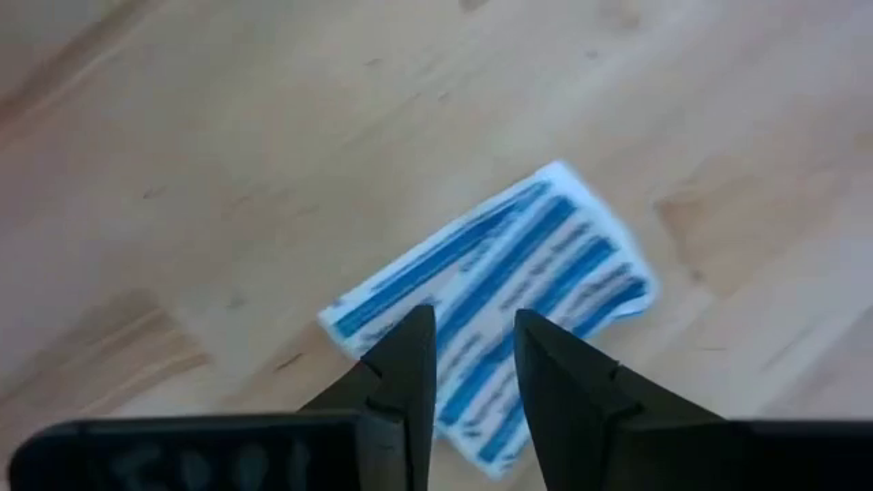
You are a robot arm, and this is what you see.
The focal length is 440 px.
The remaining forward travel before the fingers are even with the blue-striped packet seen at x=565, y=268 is 34 mm.
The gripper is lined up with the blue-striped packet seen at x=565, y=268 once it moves 29 mm right and 2 mm up.
